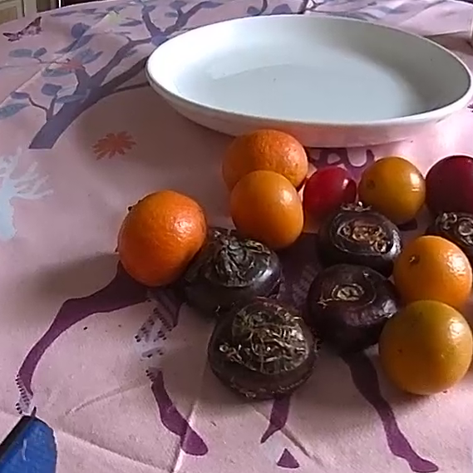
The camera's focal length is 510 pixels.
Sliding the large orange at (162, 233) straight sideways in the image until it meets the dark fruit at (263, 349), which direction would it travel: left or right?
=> Right.
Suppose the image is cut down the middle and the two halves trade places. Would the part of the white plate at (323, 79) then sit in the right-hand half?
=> No.
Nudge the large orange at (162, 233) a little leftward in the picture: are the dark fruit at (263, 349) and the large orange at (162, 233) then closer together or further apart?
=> Further apart.
